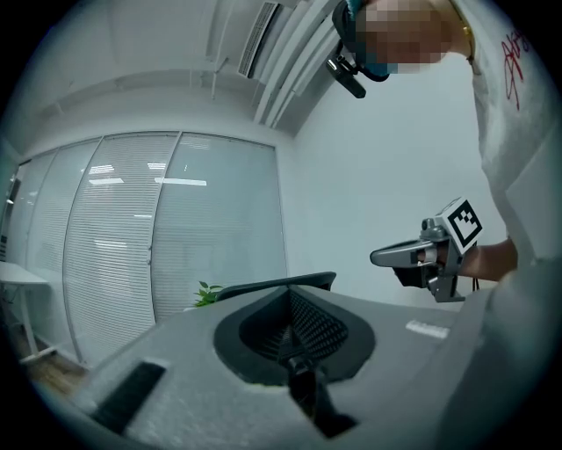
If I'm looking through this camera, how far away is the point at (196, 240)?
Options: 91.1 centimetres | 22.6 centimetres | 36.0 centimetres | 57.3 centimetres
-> 91.1 centimetres
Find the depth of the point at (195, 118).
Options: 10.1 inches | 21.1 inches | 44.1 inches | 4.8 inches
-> 44.1 inches
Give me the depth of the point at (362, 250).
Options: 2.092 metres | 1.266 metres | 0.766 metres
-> 0.766 metres
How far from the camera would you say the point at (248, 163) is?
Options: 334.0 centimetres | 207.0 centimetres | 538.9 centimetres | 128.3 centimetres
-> 128.3 centimetres
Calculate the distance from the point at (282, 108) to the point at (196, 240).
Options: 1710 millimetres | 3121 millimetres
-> 1710 millimetres
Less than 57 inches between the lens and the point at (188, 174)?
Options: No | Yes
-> Yes
